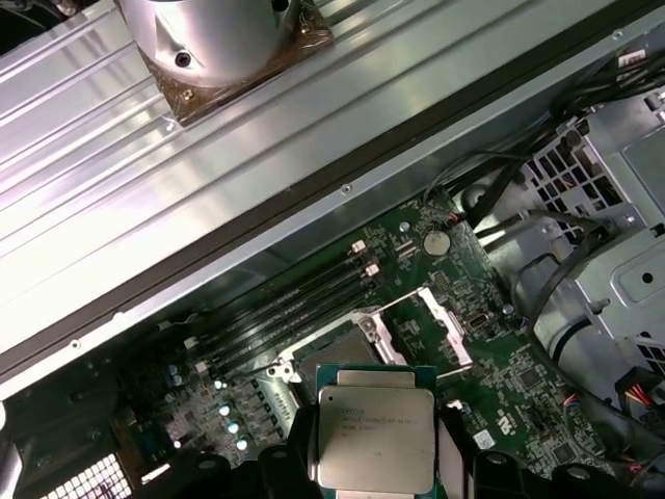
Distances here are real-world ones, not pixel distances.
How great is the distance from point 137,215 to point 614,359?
0.415m

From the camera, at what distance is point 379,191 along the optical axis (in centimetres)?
26.1

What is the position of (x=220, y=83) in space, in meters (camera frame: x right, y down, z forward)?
(-0.096, -0.152, 0.358)

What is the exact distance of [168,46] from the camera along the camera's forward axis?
0.327 meters

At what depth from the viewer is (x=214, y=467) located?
0.330ft

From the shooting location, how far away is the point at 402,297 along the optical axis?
0.318m

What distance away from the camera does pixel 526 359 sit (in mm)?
310

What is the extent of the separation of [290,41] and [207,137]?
0.113 m

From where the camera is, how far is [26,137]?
1.256 feet

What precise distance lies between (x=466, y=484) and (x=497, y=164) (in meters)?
0.285

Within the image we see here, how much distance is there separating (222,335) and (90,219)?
0.170m

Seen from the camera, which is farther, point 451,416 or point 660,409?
point 660,409

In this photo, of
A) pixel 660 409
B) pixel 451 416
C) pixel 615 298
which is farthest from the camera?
pixel 660 409

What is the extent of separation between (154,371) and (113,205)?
6.12 inches

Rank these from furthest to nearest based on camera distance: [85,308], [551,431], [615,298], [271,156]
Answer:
[271,156] > [551,431] > [615,298] > [85,308]

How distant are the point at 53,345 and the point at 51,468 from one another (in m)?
0.099

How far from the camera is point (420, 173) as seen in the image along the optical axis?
0.268 m

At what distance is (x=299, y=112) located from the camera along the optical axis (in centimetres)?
36.7

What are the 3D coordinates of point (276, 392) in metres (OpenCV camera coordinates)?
(-0.041, 0.104, 0.318)

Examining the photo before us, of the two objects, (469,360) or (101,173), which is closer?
(469,360)

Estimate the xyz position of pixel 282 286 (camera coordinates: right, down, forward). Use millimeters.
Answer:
(-38, 23, 324)

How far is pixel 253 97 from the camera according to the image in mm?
372
